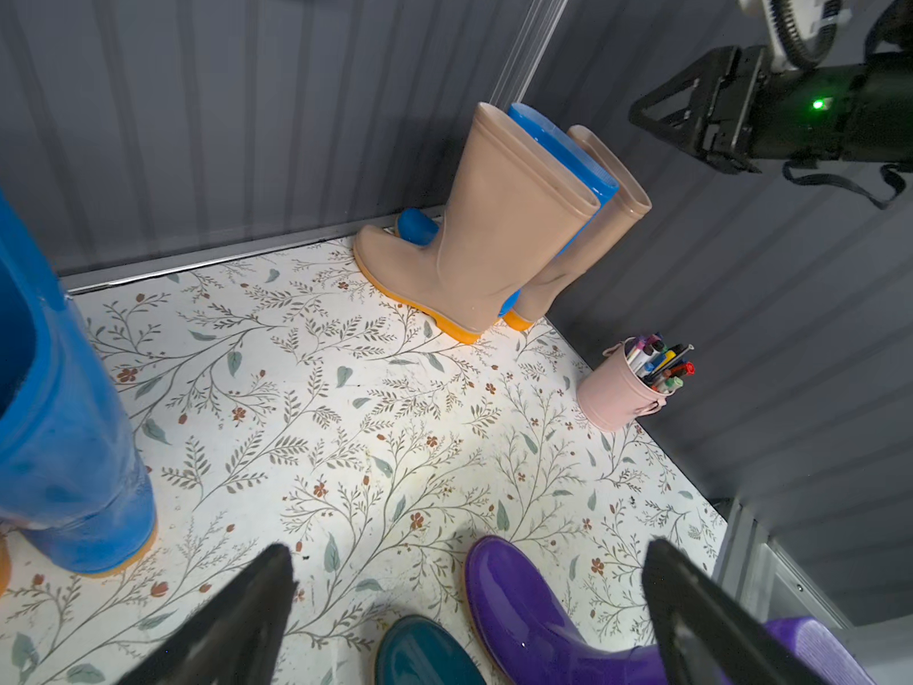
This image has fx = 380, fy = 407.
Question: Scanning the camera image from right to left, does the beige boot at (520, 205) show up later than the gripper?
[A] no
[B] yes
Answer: [A] no

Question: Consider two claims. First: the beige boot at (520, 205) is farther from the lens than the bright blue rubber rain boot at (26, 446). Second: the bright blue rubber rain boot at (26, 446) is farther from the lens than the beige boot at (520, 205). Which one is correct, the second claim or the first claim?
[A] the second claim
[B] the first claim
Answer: [B] the first claim

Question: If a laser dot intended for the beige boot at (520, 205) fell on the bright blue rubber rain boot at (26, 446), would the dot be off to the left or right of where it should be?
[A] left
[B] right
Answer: [A] left

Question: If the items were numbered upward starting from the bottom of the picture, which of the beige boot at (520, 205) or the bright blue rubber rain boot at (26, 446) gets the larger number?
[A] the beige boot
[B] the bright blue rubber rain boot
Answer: [A] the beige boot

